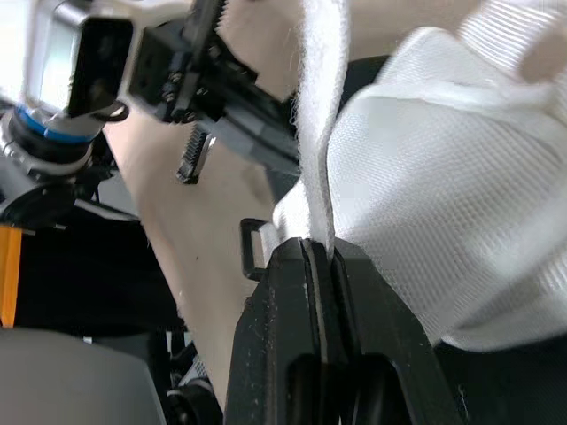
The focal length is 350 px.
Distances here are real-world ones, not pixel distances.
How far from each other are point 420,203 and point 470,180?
0.048 ft

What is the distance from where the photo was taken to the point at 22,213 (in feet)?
0.952

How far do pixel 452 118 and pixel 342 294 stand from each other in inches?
2.84

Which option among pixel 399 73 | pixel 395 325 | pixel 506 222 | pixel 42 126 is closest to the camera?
pixel 395 325

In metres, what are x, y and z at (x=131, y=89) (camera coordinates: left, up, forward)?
(0.078, 0.063, 0.174)

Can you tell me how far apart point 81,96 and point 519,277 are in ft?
0.561

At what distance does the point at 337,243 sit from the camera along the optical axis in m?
0.082

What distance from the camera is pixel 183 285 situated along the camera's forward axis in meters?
0.281

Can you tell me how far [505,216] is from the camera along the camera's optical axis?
8.8cm

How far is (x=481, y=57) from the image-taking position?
0.119 metres

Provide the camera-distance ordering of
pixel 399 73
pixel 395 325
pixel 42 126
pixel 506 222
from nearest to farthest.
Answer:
pixel 395 325
pixel 506 222
pixel 399 73
pixel 42 126

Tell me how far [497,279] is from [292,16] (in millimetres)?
220

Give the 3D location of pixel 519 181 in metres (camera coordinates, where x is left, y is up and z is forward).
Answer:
(-0.060, 0.008, 0.087)

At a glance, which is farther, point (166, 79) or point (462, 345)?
point (166, 79)

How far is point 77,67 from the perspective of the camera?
135 millimetres

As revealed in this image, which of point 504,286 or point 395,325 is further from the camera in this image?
point 504,286

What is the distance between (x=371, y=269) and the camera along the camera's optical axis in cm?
7.3

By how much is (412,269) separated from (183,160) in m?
0.168

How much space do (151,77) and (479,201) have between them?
0.154 metres

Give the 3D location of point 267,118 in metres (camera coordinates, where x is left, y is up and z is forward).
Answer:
(0.008, 0.044, 0.161)

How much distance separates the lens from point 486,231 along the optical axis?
0.296 ft

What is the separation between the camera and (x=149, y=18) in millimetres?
164
